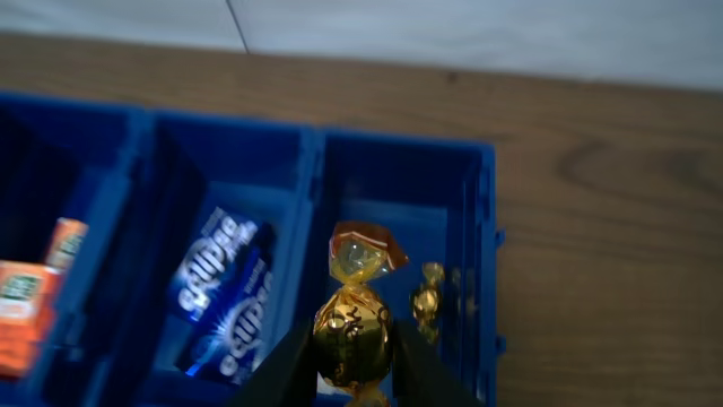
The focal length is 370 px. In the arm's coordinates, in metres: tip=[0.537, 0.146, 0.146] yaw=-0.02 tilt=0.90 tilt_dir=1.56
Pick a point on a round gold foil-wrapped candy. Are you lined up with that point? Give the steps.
Round gold foil-wrapped candy: at (353, 326)
Where the gripper would land if it went straight down: (360, 320)
Gap right in the picture ≈ -0.002 m
Gap up in the picture ≈ -0.003 m
Picture right, in the arm's axes = (cos(yaw), sin(yaw)) = (cos(-0.02), sin(-0.02)) = (1.000, -0.020)
Picture up, in the arm's axes = (-sin(yaw), cos(yaw)) = (0.020, 1.000)
Move = gap right × picture right + gap up × picture up = -0.002 × (1.000, -0.020) + (-0.003) × (0.020, 1.000) = (-0.002, -0.003) m
Goal = tip + move = (0.537, 0.146) + (-0.002, -0.003) = (0.535, 0.143) m
Length of the move = √((-0.002)² + (-0.003)²) = 0.004 m
Lined up (within 0.02 m)? 0.004 < 0.02, so yes
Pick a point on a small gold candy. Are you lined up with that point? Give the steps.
Small gold candy: at (427, 296)
Where the gripper would land if it went straight down: (360, 320)
Gap right in the picture ≈ 0.040 m
Gap up in the picture ≈ 0.031 m
Picture right, in the arm's axes = (cos(yaw), sin(yaw)) = (cos(-0.02), sin(-0.02)) = (1.000, -0.020)
Picture up, in the arm's axes = (-sin(yaw), cos(yaw)) = (0.020, 1.000)
Move = gap right × picture right + gap up × picture up = 0.040 × (1.000, -0.020) + 0.031 × (0.020, 1.000) = (0.041, 0.030) m
Goal = tip + move = (0.537, 0.146) + (0.041, 0.030) = (0.578, 0.176) m
Length of the move = √(0.041² + 0.030²) = 0.051 m
Lined up (within 0.02 m)? 0.051 ≥ 0.02, so no
